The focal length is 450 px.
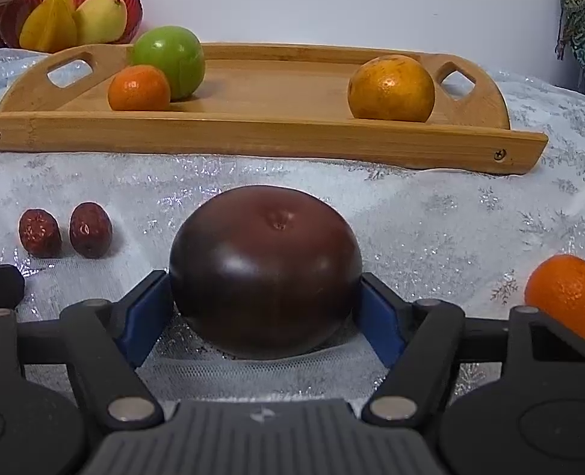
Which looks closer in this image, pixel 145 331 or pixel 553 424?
pixel 553 424

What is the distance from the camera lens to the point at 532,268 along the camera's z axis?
18.2 cm

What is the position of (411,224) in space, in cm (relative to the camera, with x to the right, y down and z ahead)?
(5.6, -0.5, 20.6)

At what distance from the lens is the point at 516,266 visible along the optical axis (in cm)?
18.3

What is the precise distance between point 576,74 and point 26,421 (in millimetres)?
905

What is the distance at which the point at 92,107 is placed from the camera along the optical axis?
309 millimetres

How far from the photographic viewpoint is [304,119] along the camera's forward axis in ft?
0.776

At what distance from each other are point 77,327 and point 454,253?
158 millimetres

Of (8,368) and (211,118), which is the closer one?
(8,368)

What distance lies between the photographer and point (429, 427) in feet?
0.203

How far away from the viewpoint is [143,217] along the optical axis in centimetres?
20.6

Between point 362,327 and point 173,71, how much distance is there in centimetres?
24.6

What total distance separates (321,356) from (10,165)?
22.6 centimetres

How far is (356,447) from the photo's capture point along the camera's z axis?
0.054m

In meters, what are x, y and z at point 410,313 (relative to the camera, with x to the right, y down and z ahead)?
(0.028, 0.019, 0.104)

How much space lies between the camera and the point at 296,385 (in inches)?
5.39

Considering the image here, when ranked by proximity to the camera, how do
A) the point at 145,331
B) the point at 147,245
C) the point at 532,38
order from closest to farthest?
1. the point at 145,331
2. the point at 147,245
3. the point at 532,38

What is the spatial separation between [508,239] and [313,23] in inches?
23.21

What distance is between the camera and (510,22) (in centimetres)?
64.3

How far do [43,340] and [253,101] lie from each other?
279mm

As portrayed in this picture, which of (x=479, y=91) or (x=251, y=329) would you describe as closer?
(x=251, y=329)

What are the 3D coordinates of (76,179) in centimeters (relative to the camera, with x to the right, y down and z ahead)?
(-12.1, -3.0, 23.0)

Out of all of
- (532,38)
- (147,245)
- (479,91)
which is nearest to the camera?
(147,245)
